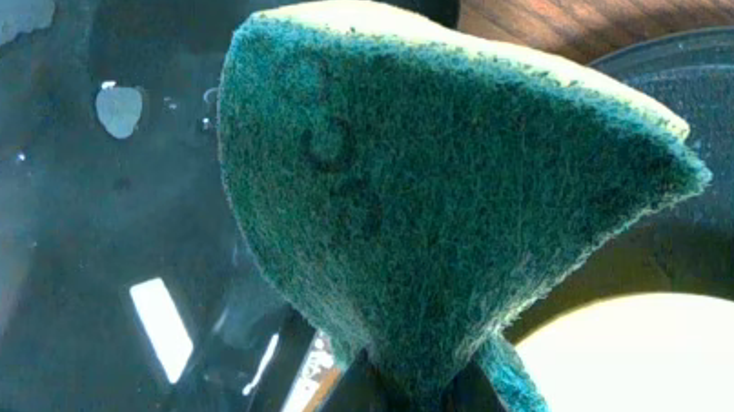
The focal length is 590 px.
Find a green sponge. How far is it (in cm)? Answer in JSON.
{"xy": [443, 159], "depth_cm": 7.9}
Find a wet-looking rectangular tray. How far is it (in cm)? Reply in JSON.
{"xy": [68, 339], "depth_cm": 24.9}
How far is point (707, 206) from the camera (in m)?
0.287
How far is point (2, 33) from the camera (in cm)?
22.9
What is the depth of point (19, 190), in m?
0.238
